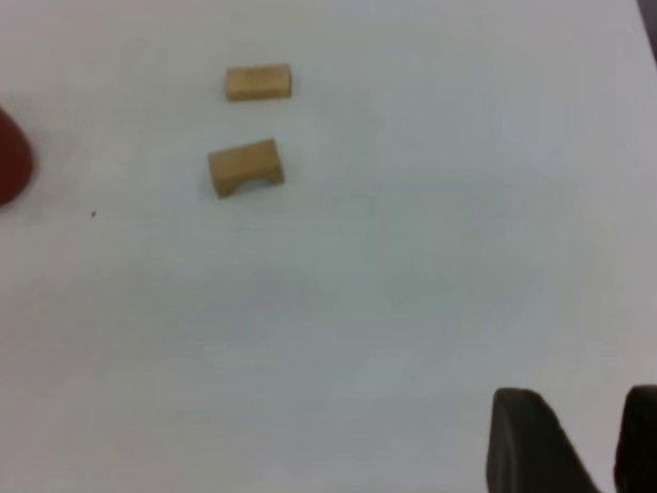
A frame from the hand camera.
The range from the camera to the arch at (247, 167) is 0.58 m.
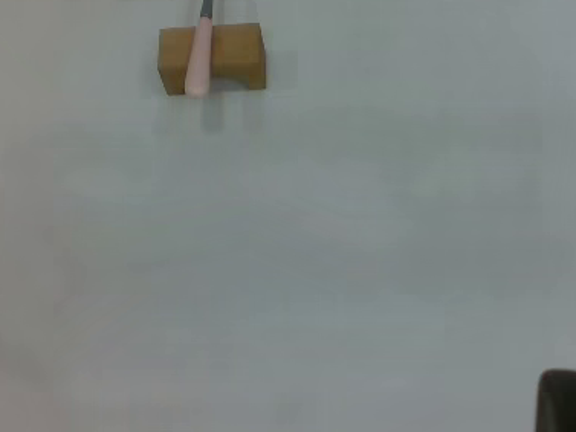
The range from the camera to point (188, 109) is 0.60 m.
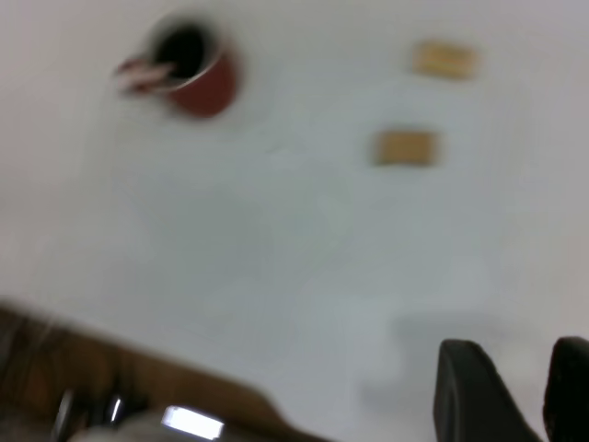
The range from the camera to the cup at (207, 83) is 0.58 m.
